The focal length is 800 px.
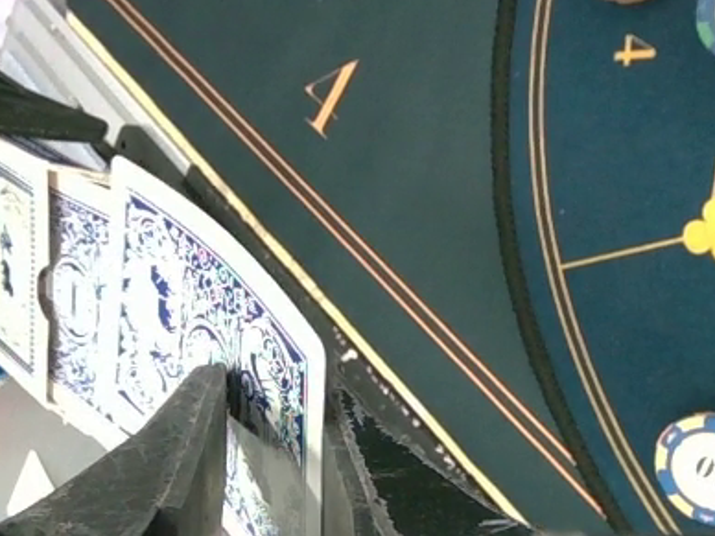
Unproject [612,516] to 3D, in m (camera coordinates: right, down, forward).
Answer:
(0.105, 0.104, 0.342)

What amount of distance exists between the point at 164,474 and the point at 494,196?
11.56 inches

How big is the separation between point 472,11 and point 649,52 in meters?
0.084

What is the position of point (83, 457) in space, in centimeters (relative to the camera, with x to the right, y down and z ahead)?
(-22.1, 15.3, 62.2)

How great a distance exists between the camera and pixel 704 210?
0.311 meters

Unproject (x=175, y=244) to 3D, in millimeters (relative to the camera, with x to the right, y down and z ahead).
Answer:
(-37, -5, 158)

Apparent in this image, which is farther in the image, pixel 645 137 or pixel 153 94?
pixel 153 94

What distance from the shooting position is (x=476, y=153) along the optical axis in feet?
1.224

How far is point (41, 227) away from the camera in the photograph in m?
0.192

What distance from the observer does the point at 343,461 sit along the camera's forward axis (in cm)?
9.6

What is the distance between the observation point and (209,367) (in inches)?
5.44

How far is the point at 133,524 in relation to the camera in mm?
76

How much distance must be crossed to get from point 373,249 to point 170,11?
0.224 m

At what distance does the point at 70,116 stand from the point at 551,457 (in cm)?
25.0

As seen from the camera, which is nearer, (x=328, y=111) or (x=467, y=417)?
(x=467, y=417)

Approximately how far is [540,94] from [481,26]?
4.4cm

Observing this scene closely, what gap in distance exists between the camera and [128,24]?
1.783ft

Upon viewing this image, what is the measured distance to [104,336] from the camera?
0.182 m

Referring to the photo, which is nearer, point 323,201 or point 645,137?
point 645,137

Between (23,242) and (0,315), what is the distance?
28 mm

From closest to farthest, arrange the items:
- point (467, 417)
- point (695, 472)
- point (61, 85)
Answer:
1. point (695, 472)
2. point (467, 417)
3. point (61, 85)

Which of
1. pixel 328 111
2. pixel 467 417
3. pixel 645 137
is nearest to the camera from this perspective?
pixel 645 137

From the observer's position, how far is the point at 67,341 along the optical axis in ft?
0.637
